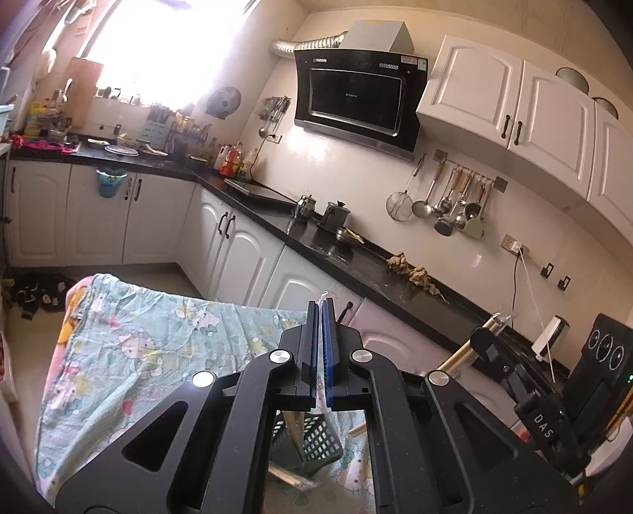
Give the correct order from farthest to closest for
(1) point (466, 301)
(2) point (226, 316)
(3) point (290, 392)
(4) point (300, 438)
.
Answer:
(1) point (466, 301) > (2) point (226, 316) > (4) point (300, 438) > (3) point (290, 392)

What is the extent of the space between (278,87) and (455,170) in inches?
63.24

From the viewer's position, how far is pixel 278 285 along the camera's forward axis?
3.316ft

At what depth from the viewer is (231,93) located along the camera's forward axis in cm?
162.7

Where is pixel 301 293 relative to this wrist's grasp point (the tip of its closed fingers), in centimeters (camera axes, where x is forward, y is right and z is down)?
(81.7, -5.9, 12.6)

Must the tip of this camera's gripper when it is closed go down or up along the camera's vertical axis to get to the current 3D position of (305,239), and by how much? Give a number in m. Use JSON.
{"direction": "up", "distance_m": 0.088}

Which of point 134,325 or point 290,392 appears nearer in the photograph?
point 290,392

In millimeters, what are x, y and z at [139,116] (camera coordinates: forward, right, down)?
(1189, -1253, -966)

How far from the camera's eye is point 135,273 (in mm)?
1221

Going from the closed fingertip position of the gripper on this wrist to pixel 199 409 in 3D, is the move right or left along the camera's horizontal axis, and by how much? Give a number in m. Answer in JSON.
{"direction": "left", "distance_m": 0.030}

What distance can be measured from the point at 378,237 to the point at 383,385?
132.6 centimetres

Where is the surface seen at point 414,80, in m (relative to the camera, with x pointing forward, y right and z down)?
(0.896, 0.477, -0.834)

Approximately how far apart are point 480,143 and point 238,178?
5.140 ft

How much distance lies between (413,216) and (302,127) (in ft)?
3.276

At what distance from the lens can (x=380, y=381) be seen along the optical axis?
62 millimetres

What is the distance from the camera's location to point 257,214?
104.9cm

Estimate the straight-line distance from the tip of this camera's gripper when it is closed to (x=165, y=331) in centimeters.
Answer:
47.7

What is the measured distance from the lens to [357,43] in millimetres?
994

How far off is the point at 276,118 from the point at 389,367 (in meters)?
2.038

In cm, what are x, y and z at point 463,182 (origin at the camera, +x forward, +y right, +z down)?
(107.5, 76.7, -36.2)

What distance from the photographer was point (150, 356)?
1.196ft

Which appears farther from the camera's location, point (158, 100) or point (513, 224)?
point (158, 100)

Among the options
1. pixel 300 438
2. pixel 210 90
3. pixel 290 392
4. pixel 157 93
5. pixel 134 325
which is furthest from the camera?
pixel 210 90

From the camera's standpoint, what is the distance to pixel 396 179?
4.187 ft

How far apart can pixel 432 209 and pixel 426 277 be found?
0.366 metres

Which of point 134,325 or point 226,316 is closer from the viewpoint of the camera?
point 134,325

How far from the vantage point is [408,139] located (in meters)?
1.123
